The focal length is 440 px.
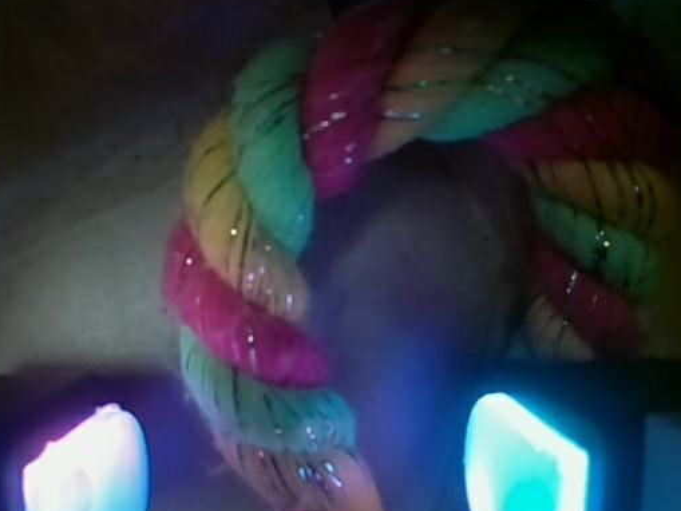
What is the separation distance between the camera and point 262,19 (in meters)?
0.078

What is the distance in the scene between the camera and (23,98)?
7.0 centimetres

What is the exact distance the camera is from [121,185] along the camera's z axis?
7.7 cm

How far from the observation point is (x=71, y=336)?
0.076 m

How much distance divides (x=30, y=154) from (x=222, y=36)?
41 millimetres

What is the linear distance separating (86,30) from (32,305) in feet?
0.168

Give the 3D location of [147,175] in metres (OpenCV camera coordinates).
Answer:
(-0.035, -0.015, 0.078)

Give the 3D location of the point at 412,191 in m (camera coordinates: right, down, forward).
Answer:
(0.014, -0.012, 0.086)

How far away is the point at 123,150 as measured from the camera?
2.98 inches

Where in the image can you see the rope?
[266, 254]

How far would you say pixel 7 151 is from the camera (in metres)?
0.070

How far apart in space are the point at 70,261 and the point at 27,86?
0.033 m

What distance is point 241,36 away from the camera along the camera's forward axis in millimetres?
78

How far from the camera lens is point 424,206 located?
0.086 metres
